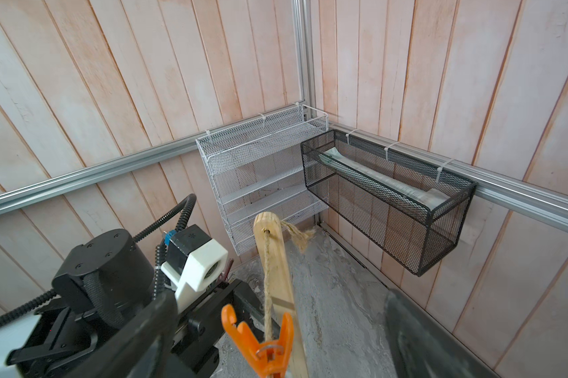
(1) So is the orange clothespin left of the fingers, or right of them?
Solution: left
(2) State the up/down offset of the orange clothespin from the gripper's pointing line in the end effector's frame. In cm, please. Roughly is fine.
Solution: down by 7 cm
